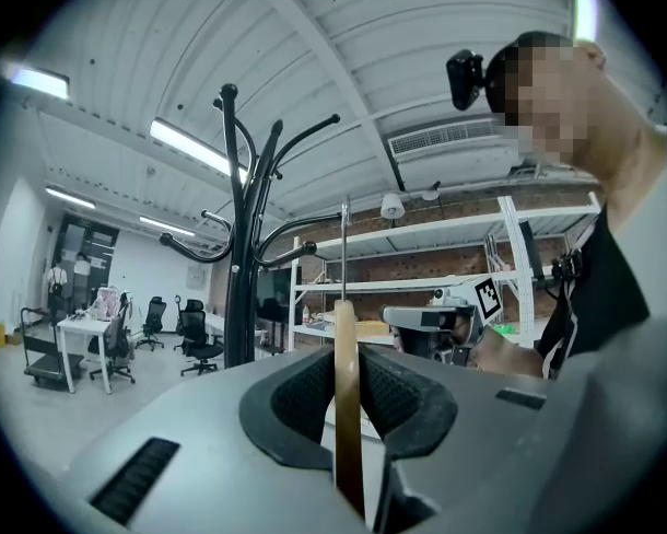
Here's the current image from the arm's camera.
From the lens, the spot at <426, 349> is about 0.24 metres away.
The spot at <311, 126> sits 1.32 metres from the camera.
In terms of distance to the camera, between the spot at <273, 206> and the spot at <451, 128> the larger belongs to the spot at <273, 206>.
The estimated depth of the spot at <292, 123> from the camera is 1.28 metres.
In the real scene, the spot at <273, 206> and the spot at <292, 123> are separated by 1.65 metres, point to point.
The spot at <426, 349> lies at a distance from the spot at <242, 144> of about 2.27 metres.
